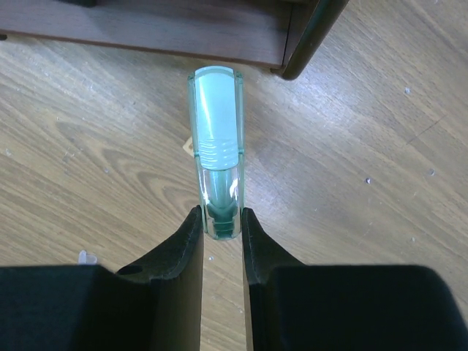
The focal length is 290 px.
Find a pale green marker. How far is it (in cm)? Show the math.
Location: (215, 85)
Endpoints: (194, 153), (244, 152)
Apparent size = √((244 − 194)² + (153 − 152)²) = 50 px
Physical size ≈ 2.4 cm
Distance from the camera = focal length × physical size ÷ apparent size = 290 × 2.4 ÷ 50 = 13.9 cm
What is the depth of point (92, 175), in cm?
21.4
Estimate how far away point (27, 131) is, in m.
0.201
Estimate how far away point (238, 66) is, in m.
0.187
